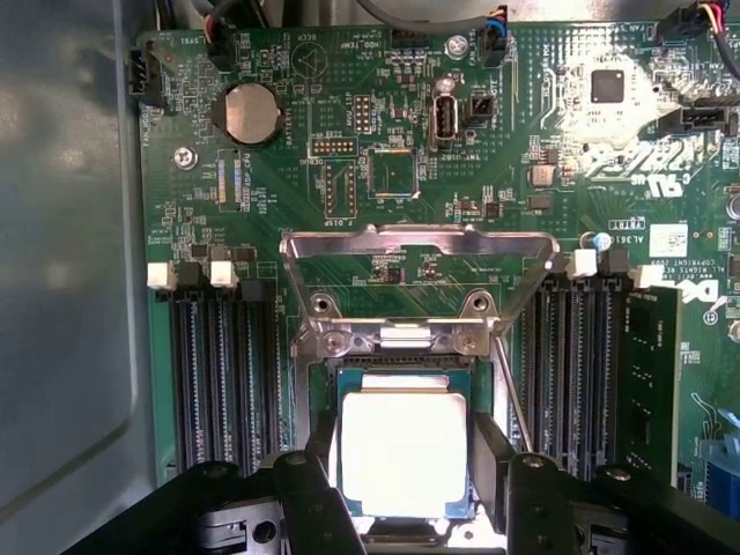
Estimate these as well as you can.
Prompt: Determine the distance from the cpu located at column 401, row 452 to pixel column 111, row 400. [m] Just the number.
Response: 0.096

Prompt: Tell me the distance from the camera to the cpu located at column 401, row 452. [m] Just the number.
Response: 0.144

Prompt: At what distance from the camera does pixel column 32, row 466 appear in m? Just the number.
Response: 0.113

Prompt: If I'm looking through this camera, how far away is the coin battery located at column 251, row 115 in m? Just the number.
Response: 0.154

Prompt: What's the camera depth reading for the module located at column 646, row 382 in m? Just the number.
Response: 0.143

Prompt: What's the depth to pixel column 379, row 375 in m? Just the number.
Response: 0.155

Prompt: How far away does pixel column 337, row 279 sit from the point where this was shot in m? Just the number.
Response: 0.163

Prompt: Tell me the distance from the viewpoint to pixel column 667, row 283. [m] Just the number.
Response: 0.161

